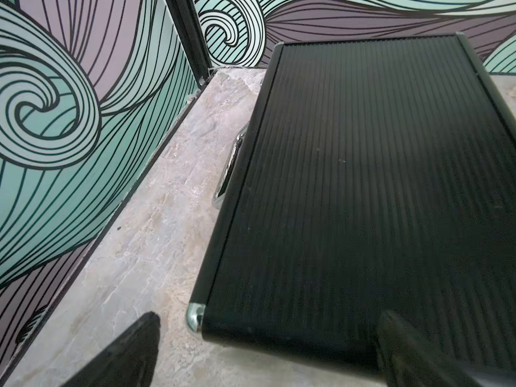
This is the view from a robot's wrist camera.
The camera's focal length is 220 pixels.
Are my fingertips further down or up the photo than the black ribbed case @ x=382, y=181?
Down
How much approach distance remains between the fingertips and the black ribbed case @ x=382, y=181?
Roughly 73 mm
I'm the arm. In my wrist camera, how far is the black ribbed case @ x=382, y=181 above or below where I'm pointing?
29 mm up
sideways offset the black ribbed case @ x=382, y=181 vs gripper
77 mm right
